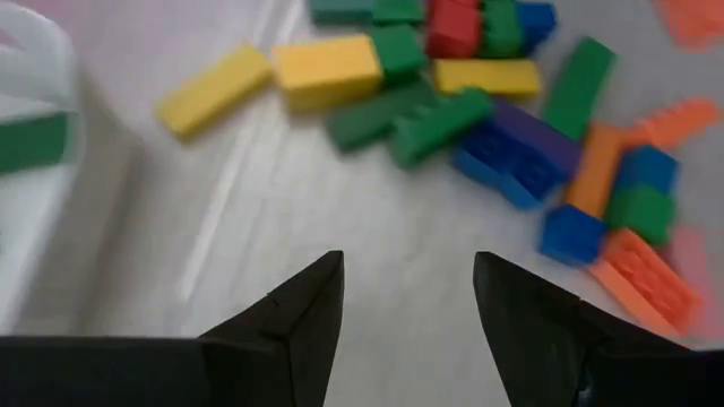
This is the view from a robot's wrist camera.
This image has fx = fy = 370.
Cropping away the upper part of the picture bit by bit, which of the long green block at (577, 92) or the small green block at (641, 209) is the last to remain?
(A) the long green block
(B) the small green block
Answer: B
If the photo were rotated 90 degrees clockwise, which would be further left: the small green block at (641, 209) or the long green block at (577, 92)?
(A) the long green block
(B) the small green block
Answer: B
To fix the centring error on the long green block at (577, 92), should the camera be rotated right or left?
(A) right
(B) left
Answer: A
